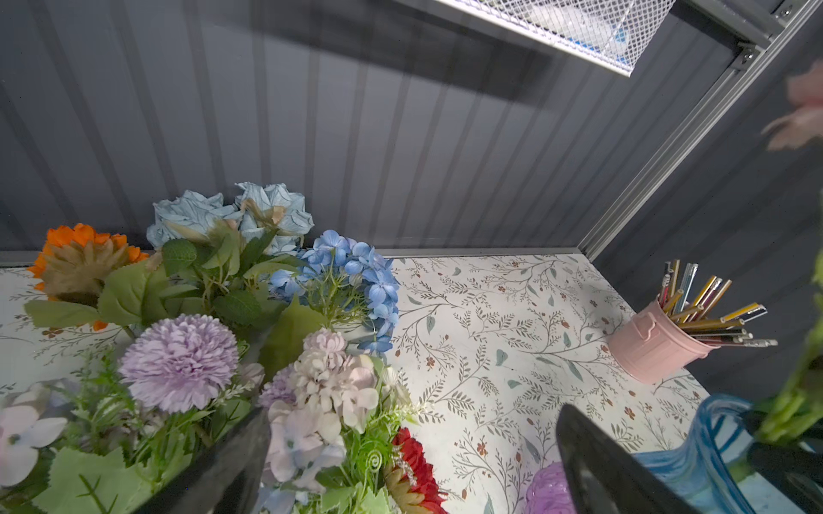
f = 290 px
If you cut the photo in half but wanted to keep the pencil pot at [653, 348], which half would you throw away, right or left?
left

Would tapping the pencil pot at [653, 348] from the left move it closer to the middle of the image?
no

